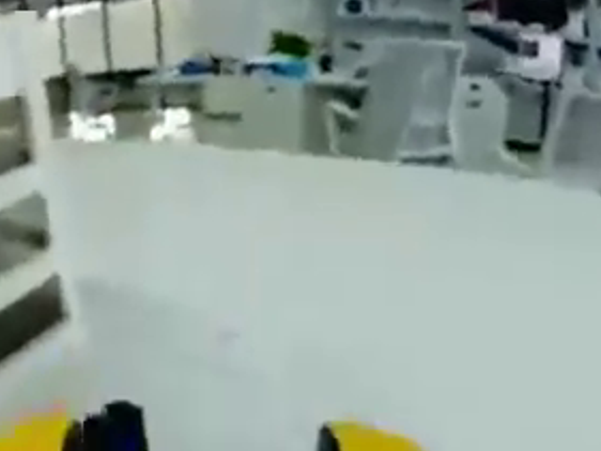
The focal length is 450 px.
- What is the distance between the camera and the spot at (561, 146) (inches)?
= 57.5
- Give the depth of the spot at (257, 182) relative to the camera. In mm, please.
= 735
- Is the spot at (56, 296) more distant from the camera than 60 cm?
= no
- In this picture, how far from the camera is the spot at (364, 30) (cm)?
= 463.2
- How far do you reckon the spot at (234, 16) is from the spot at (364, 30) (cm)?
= 154.1
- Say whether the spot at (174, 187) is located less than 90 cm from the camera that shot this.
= yes
